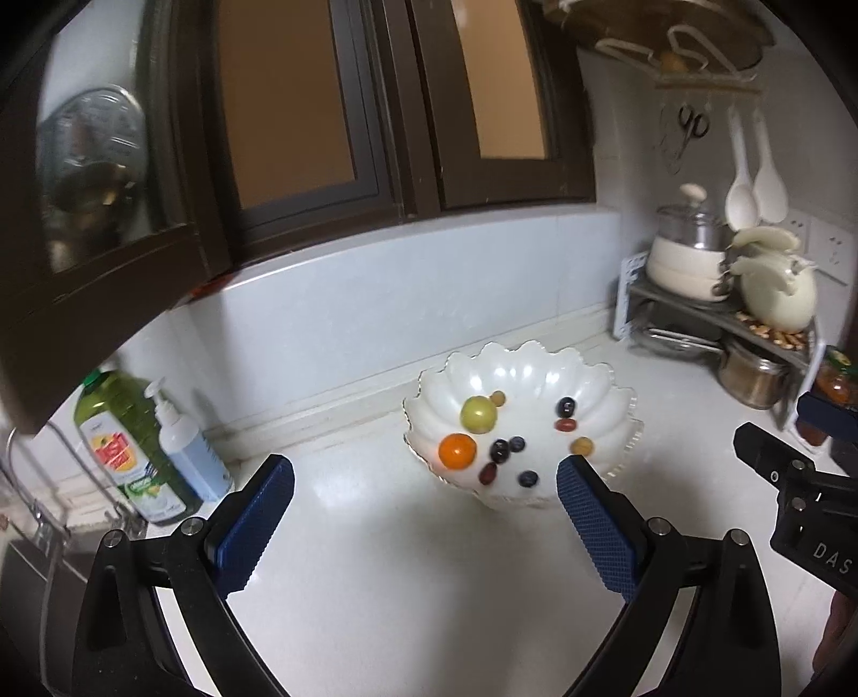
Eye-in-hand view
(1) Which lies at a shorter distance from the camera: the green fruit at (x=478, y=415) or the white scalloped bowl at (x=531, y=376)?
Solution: green fruit
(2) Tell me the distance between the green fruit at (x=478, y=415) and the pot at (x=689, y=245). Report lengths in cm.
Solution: 43.9
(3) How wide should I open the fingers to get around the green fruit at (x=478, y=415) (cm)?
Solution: 4.7
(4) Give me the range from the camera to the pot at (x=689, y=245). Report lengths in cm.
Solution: 37.6
